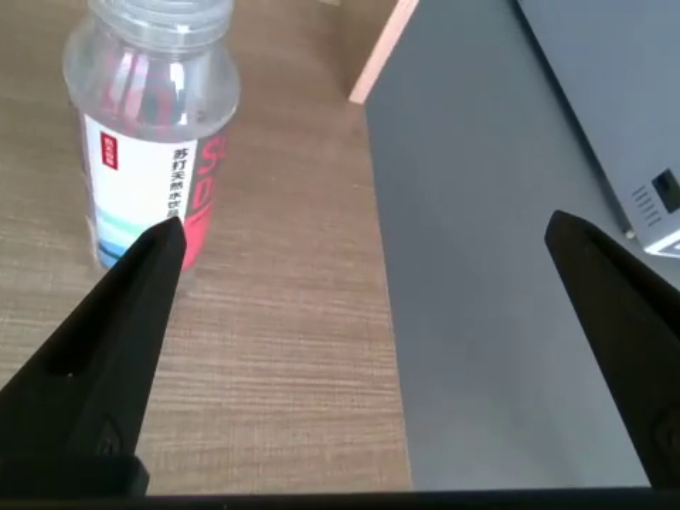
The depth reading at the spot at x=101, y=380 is 7.6 cm.
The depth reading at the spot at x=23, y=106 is 30.2 cm.
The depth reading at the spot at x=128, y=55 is 15.1 cm.
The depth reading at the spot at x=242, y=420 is 26.1 cm.
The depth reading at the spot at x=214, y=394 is 26.1 cm.
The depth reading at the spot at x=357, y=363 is 30.4 cm.
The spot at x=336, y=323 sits 31.3 cm from the camera.
